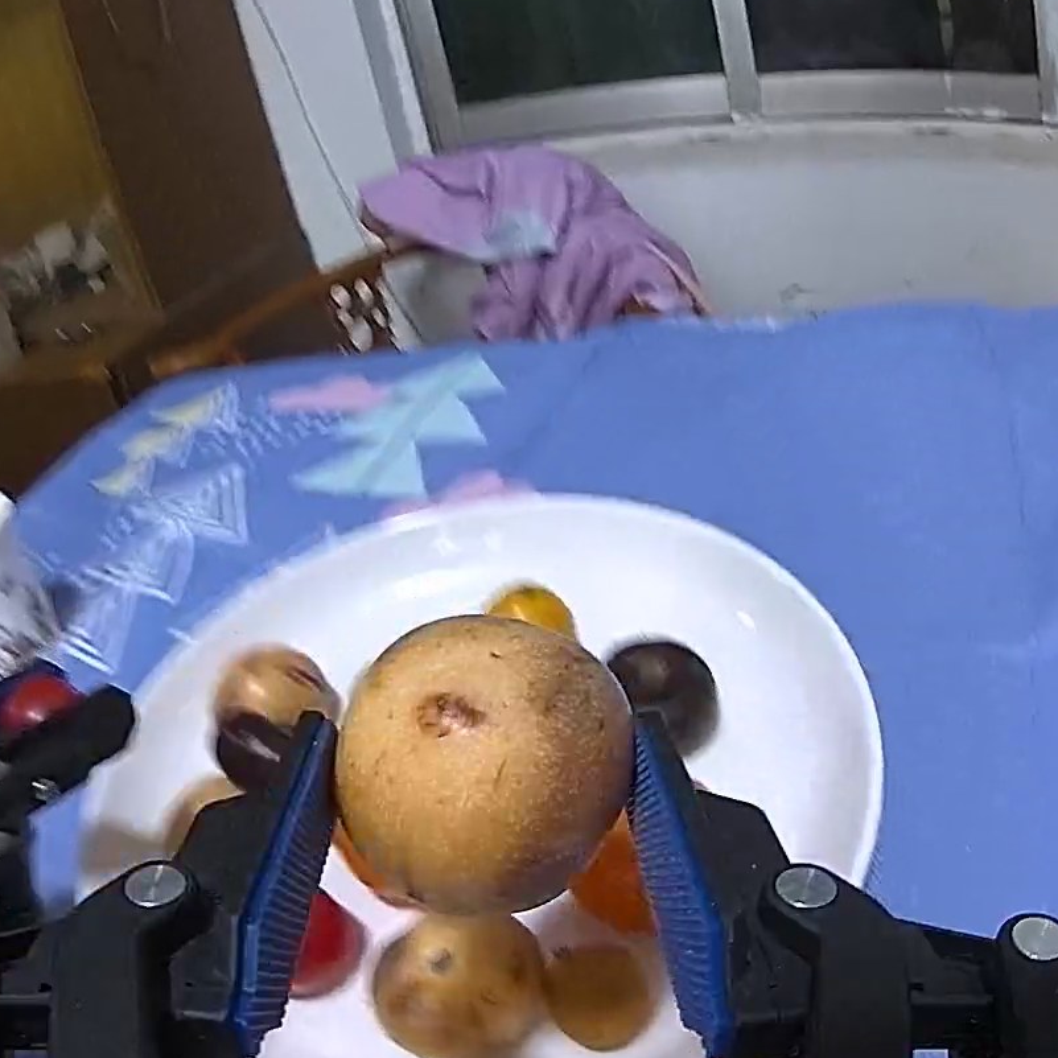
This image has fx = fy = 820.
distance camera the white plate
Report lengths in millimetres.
311
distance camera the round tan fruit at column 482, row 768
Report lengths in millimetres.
99
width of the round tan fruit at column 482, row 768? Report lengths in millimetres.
40
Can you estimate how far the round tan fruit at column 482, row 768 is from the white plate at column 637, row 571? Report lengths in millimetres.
221
